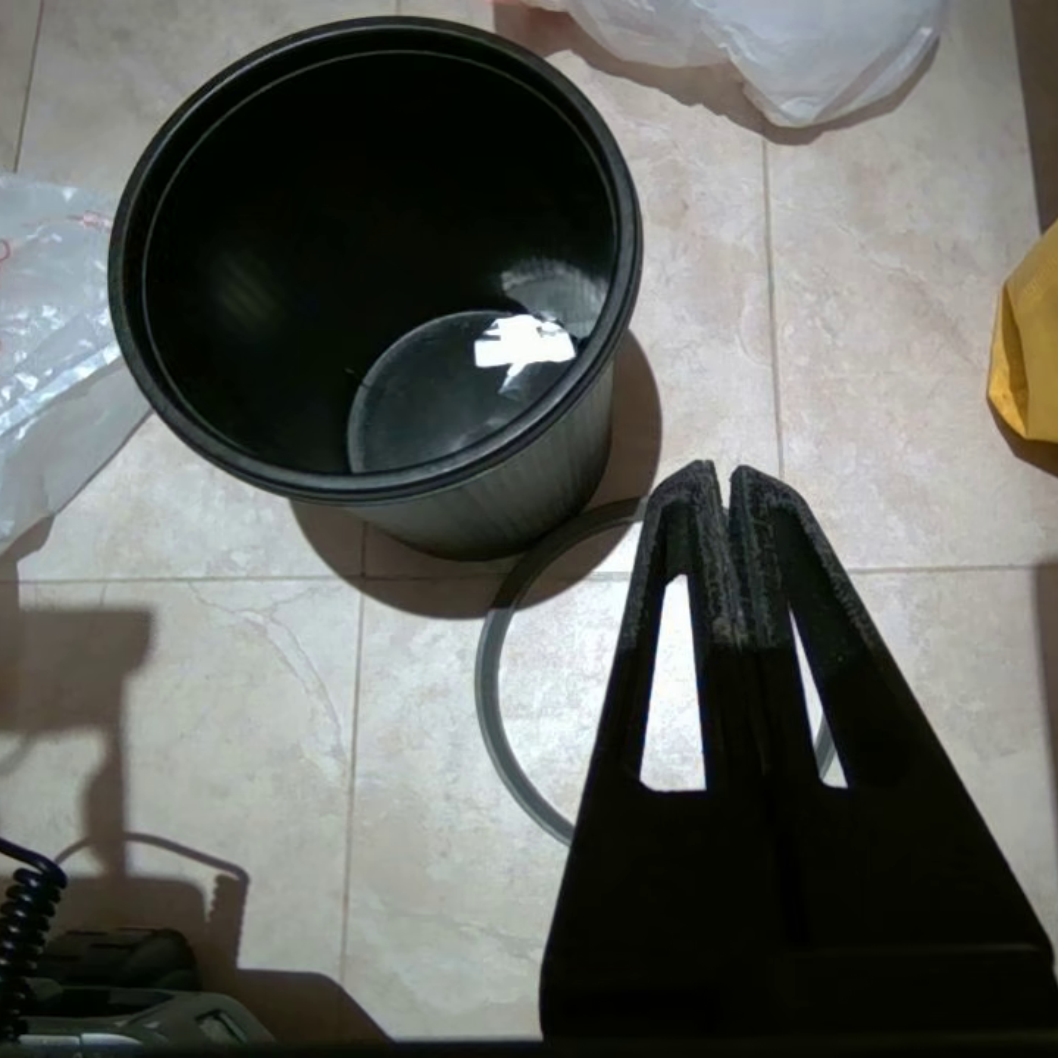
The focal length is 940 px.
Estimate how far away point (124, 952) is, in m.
0.534
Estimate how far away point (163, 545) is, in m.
0.687
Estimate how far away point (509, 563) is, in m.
0.680
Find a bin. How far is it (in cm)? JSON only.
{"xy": [296, 221], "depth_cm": 55.9}
